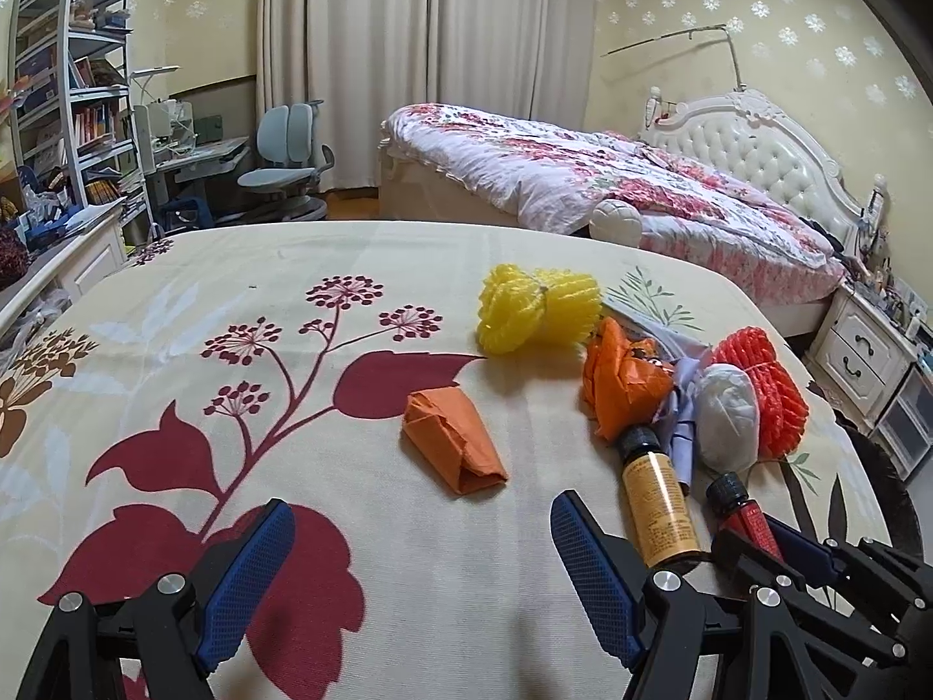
To fit around the folded orange paper, the fingers should spread 1.2 inches.
The length of the folded orange paper is about 2.0 inches.
For the cream bedsheet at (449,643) versus the folded orange paper, closer to the camera is the cream bedsheet.
The floral quilt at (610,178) and the grey-blue desk chair at (287,158) are 79.1 inches apart.
